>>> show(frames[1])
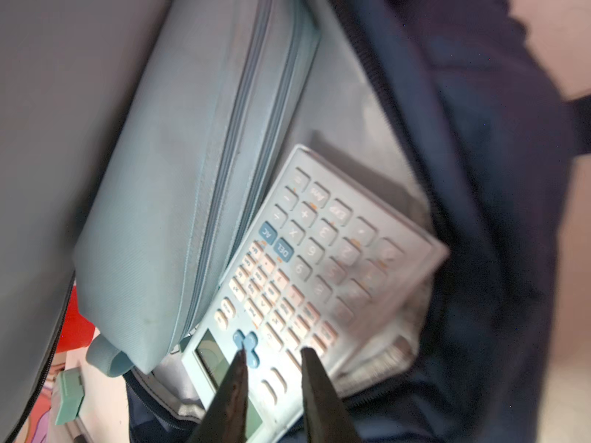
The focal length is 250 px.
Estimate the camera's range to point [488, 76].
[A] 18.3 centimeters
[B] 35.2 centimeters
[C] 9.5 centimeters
[C]

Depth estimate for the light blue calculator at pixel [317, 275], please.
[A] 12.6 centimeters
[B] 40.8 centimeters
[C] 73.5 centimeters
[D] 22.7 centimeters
[A]

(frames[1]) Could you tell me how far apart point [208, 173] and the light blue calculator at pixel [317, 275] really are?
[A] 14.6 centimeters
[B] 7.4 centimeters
[B]

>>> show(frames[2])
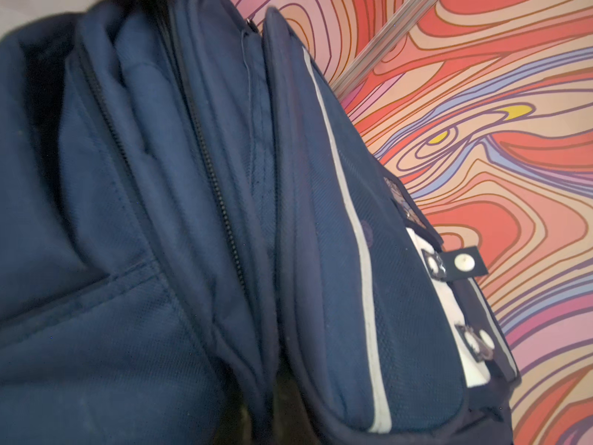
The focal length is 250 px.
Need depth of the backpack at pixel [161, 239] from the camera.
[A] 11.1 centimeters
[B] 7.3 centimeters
[B]

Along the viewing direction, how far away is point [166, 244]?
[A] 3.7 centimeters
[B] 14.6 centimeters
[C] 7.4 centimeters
[C]

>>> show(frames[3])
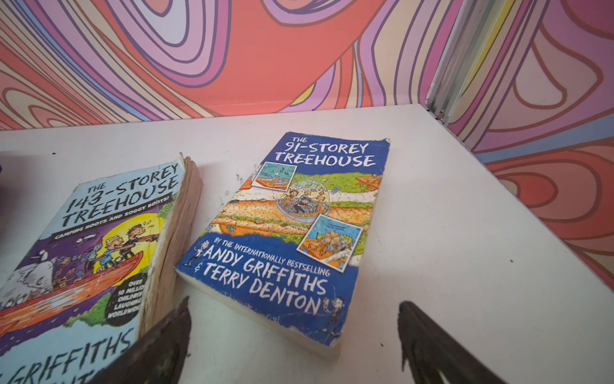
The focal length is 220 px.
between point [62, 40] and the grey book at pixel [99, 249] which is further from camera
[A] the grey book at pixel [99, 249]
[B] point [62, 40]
[B]

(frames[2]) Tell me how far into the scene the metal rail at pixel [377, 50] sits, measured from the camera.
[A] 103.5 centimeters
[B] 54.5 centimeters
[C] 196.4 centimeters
[B]

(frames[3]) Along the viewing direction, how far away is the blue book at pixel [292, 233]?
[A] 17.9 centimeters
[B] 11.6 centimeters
[A]

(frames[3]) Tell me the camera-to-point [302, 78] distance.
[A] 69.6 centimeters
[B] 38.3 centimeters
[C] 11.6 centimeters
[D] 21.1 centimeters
[B]

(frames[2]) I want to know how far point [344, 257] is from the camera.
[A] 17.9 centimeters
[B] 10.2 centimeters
[B]

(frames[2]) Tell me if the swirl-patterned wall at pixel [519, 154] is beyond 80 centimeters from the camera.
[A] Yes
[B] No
[B]

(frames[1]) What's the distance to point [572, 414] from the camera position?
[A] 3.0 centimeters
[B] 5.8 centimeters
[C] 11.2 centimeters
[C]

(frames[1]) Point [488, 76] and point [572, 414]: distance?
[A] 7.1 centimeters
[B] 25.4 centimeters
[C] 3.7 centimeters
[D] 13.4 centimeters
[D]

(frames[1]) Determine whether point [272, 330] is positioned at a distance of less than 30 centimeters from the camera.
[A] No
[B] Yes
[B]

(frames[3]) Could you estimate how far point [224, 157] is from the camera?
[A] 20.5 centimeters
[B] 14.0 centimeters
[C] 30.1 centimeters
[C]

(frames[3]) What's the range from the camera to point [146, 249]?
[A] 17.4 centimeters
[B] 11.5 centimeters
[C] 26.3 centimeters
[A]

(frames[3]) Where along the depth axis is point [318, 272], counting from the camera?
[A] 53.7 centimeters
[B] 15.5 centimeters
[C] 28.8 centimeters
[B]

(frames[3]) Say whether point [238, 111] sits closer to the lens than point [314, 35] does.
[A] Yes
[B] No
[B]

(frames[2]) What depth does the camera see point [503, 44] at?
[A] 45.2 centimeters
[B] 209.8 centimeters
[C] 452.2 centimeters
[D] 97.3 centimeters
[A]

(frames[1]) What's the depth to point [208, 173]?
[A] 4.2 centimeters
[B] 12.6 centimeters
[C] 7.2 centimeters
[B]

